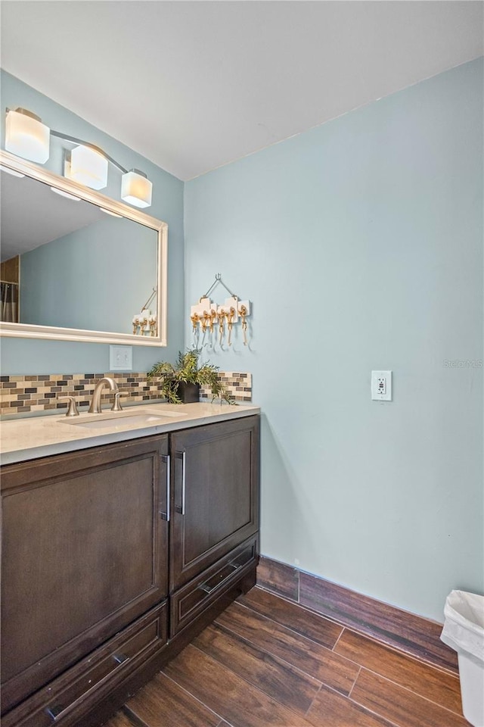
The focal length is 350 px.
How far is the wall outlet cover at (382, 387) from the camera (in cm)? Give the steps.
Edges: (381, 370), (381, 401)
Real size ≈ 12.8 cm
Size in pixels = 401 - 370 = 31 px
Depth = focal length * real size / size in pixels = 350 * 12.8 / 31 = 144.5 cm
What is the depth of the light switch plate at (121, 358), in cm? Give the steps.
Edges: (121, 345), (121, 372)
Real size ≈ 13.3 cm
Size in pixels = 372 - 345 = 27 px
Depth = focal length * real size / size in pixels = 350 * 13.3 / 27 = 172.4 cm
